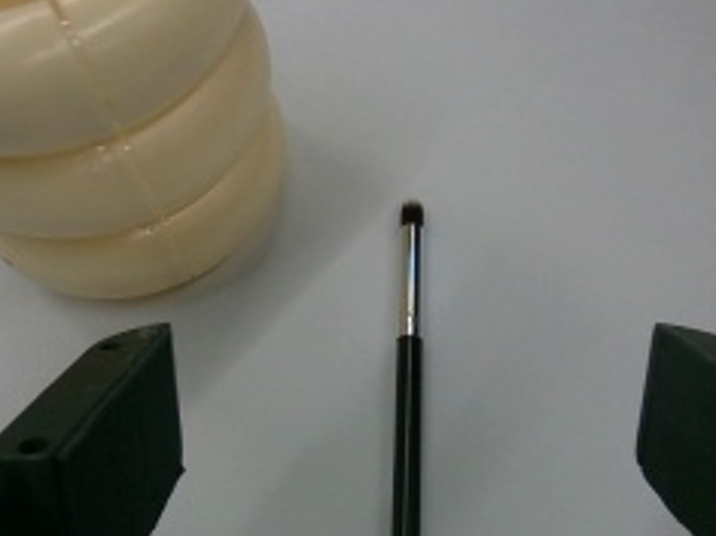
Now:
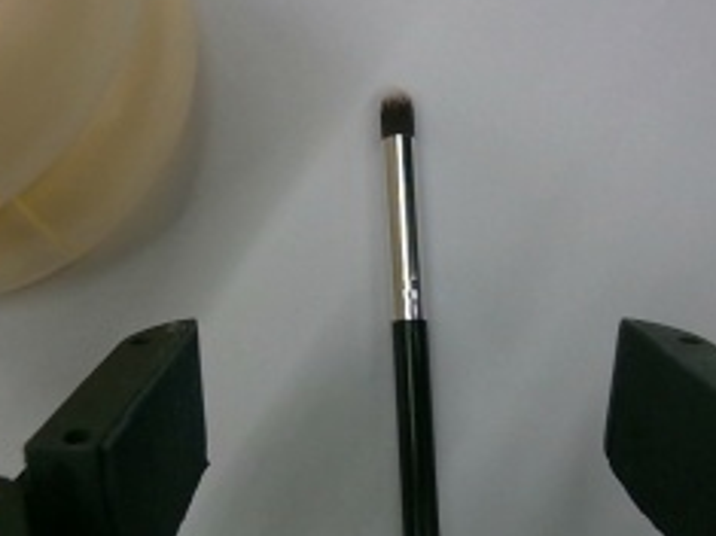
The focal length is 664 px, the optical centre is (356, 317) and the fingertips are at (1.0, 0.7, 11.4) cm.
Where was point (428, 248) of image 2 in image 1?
[427, 296]
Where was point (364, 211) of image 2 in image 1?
[383, 271]
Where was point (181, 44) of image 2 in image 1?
[275, 157]
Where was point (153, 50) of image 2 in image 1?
[261, 151]
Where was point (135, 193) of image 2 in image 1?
[232, 241]
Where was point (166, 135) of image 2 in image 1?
[259, 208]
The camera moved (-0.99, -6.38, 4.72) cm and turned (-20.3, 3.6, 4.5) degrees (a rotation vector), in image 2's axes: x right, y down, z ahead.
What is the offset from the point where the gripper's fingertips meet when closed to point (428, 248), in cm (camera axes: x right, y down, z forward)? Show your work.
In image 1: (427, 296)
Lens distortion: small
Without the rotation = (427, 296) rotated by (20.3, -3.6, -4.5) degrees = (377, 44)
Disparity in y = 44 - 248 = -204 px
Pixels from centre = 44 - 317 = -273 px
Depth = (focal length * move down - pixels from centre * move ahead) / disparity = (664 * (-6.38) - (-273) * 4.72) / (-204) = (-4236.32 - (-1288.56)) / (-204) = -2947.76 / (-204) = 14.4 cm
Right of the camera = (x - centre x) * depth / focal length = (428 - 356) * 14.4 / 664 = 1.6 cm
Down from the camera = (y - centre y) * depth / focal length = (248 - 317) * 14.4 / 664 = -1.5 cm
Offset = (right, down, depth) - fingertips = (1.6, -1.5, 14.4) - (1.0, 0.7, 11.4) = (0.6, -2.2, 3.0) cm
Between the fingers? no
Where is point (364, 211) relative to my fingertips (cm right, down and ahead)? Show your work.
In image 1: (383, 271)
Lens distortion: small
Without the rotation = (383, 271) rotated by (20.3, -3.6, -4.5) degrees = (327, 17)
Disparity in y = 17 - 211 = -194 px
Pixels from centre = 17 - 317 = -300 px
Depth = (focal length * move down - pixels from centre * move ahead) / disparity = (664 * (-6.38) - (-300) * 4.72) / (-194) = (-4236.32 - (-1416)) / (-194) = -2820.32 / (-194) = 14.5 cm
Right of the camera = (x - centre x) * depth / focal length = (364 - 356) * 14.5 / 664 = 0.2 cm
Down from the camera = (y - centre y) * depth / focal length = (211 - 317) * 14.5 / 664 = -2.3 cm
Offset = (right, down, depth) - fingertips = (0.2, -2.3, 14.5) - (1.0, 0.7, 11.4) = (-0.8, -3.0, 3.1) cm
Between the fingers? no
